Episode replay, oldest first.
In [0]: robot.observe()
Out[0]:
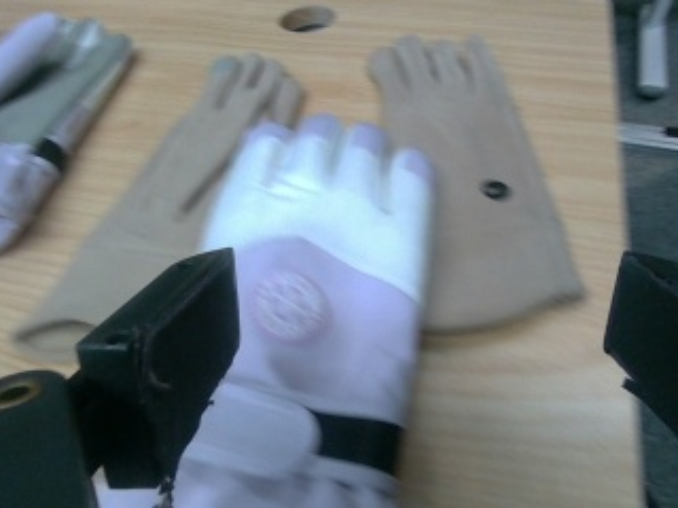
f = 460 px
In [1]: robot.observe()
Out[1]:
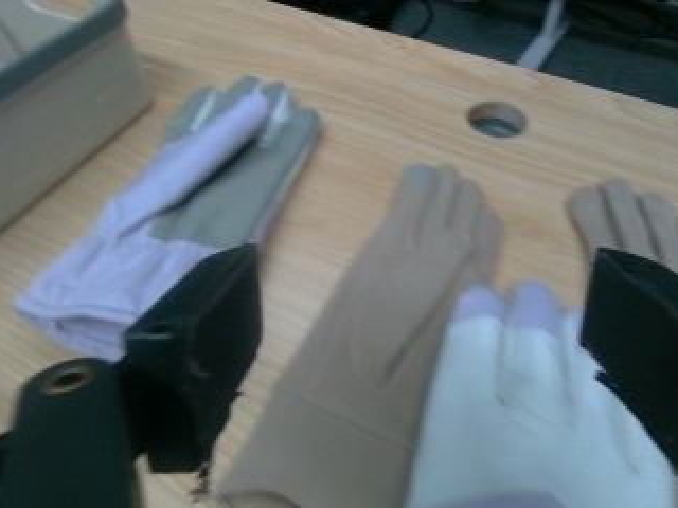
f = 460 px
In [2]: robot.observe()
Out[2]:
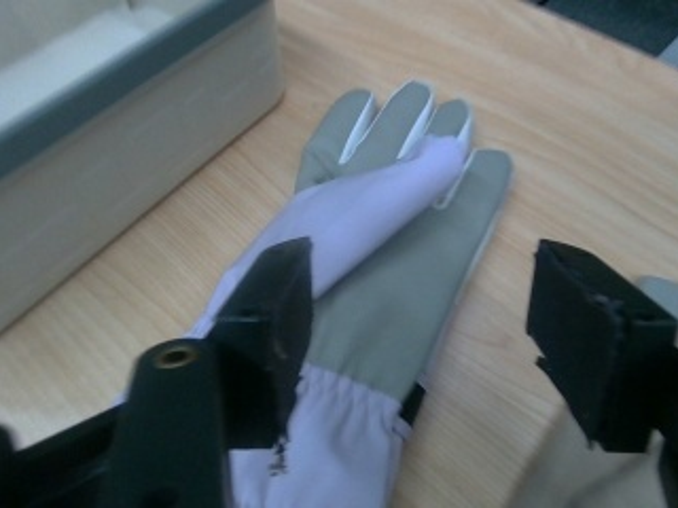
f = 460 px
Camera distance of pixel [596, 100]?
Looks like 29.1 cm.
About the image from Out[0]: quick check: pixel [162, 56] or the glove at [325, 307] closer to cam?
The glove at [325, 307] is closest.
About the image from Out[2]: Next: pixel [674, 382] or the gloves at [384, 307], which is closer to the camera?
Closer: pixel [674, 382]
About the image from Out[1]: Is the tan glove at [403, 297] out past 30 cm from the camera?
no
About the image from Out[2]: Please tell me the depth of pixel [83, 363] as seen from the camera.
About 22.2 cm.
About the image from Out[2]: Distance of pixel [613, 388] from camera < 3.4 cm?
no
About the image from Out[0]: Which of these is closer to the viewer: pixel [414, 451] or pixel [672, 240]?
Should be pixel [414, 451].
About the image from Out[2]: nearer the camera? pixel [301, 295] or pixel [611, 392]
Pixel [611, 392] sits closer.
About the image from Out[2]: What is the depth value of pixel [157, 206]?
Close to 26.7 cm.
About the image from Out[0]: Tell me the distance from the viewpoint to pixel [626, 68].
140.1 cm from the camera.
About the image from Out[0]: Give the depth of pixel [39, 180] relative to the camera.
About 27.9 cm.
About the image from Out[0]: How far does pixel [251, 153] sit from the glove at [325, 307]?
approx 10.6 cm
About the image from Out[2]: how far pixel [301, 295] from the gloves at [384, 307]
I get 11.2 cm.
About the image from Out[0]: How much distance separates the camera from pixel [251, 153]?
Roughly 24.5 cm.
